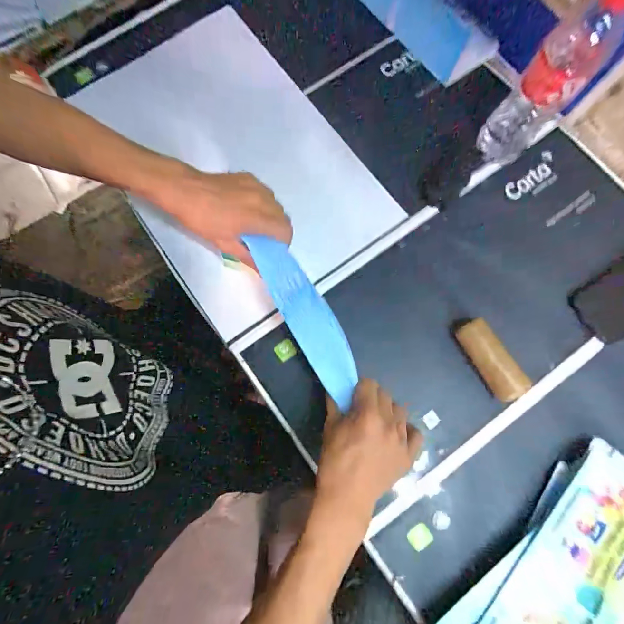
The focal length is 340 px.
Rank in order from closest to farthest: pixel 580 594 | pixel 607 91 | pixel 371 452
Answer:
pixel 371 452
pixel 580 594
pixel 607 91

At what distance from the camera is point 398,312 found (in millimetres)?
496

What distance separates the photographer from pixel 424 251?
0.51 metres

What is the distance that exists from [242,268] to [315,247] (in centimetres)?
15.4

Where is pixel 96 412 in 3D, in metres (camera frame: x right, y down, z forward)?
(-0.190, 0.089, 0.292)

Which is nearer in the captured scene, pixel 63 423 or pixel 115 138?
pixel 63 423

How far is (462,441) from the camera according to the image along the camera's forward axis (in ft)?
1.43

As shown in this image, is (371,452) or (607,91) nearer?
(371,452)

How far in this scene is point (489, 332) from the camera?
424 millimetres

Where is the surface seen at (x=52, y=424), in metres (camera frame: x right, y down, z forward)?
(-0.189, 0.082, 0.240)

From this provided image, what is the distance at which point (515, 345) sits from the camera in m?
0.50

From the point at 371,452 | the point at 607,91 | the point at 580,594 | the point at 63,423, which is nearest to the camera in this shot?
the point at 63,423

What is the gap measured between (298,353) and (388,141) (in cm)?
49.4

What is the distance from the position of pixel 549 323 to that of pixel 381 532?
1.264 feet

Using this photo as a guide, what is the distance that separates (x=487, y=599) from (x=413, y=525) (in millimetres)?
100

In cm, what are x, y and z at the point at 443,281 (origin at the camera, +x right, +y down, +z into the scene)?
(19.4, -4.4, 50.5)

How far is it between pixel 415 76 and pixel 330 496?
2.210 feet

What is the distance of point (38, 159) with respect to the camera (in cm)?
34.1

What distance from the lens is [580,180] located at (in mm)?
526

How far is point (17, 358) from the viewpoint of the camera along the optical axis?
9.62 inches

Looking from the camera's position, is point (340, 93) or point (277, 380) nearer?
point (277, 380)

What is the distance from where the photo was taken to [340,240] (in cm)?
57.0

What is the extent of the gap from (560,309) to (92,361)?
620 millimetres
